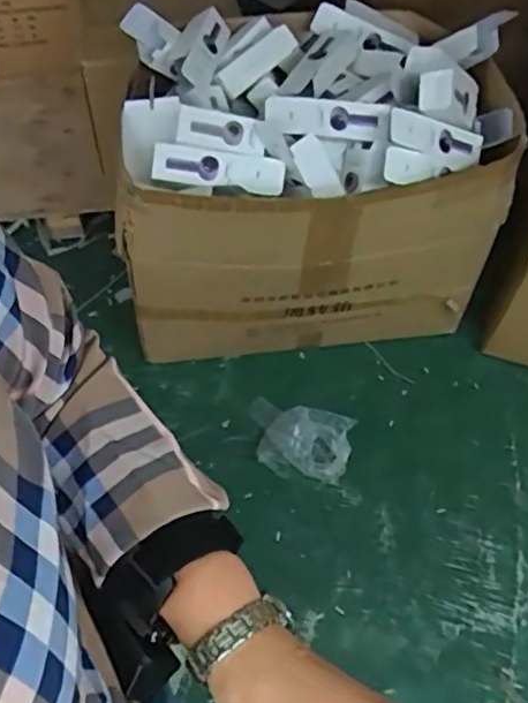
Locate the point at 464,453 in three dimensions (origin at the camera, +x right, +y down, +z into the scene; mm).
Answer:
(463, 236, 1597)

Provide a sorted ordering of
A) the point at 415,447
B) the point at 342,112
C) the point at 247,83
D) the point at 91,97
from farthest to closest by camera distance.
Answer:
the point at 91,97
the point at 415,447
the point at 247,83
the point at 342,112

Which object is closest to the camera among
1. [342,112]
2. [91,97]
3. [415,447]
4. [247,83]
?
[342,112]

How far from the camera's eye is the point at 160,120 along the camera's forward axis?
1.283m

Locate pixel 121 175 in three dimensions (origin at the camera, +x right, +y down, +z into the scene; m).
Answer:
(-0.260, -0.322, 1.219)

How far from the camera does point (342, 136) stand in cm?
129.2

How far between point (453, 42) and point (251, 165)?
1.773ft

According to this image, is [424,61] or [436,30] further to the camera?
[436,30]

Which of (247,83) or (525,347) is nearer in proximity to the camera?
(247,83)

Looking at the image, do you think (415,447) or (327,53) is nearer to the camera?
(327,53)

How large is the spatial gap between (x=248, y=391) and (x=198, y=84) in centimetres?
71.4

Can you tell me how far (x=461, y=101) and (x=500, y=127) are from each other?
3.62 inches

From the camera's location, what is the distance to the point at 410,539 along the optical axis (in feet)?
4.848

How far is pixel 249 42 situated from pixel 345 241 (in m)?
0.508

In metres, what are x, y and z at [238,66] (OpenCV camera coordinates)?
(-0.054, -0.596, 1.397)

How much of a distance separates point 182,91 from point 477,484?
107.6 centimetres

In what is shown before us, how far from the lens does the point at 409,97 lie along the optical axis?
54.11 inches

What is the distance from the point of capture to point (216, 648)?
0.318 metres

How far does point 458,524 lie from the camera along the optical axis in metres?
1.492

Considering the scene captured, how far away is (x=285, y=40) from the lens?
141.1 centimetres

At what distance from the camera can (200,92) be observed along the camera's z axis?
4.524ft

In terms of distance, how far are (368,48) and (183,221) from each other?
2.262ft

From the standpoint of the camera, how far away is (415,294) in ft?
5.221
